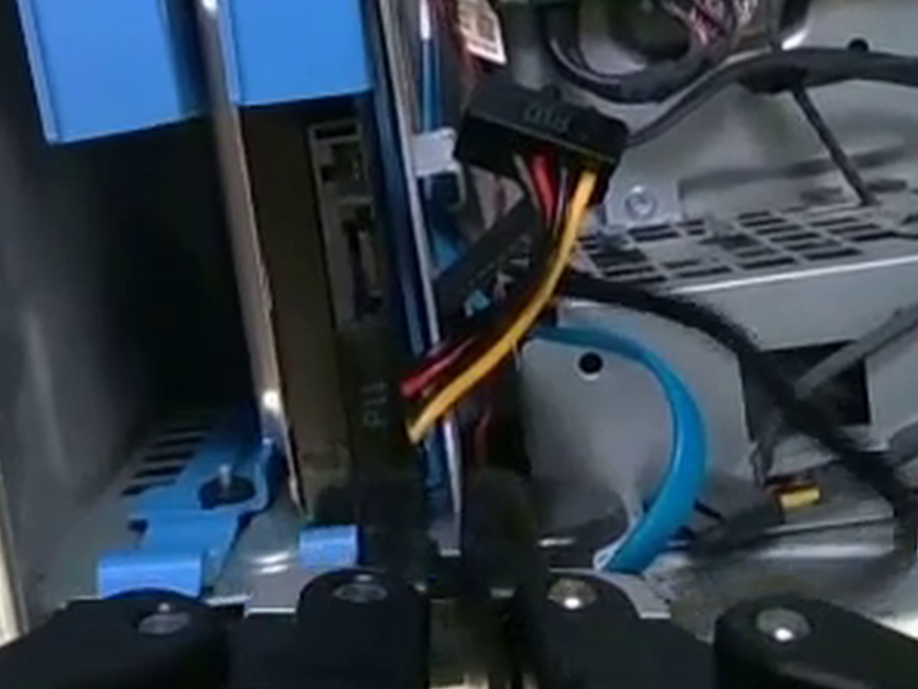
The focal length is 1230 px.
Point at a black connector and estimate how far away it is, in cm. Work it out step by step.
Location: (511, 125)
Edge pixels: (464, 110), (610, 170)
Apparent size = sqrt((610 - 464)^2 + (170 - 110)^2) = 158 px
True size: about 2.3 cm
Distance from the camera = focal length * true size / apparent size = 1230 * 2.3 / 158 = 17.9 cm
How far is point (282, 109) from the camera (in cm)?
19.0
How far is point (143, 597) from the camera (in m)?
0.115
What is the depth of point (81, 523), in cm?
22.0
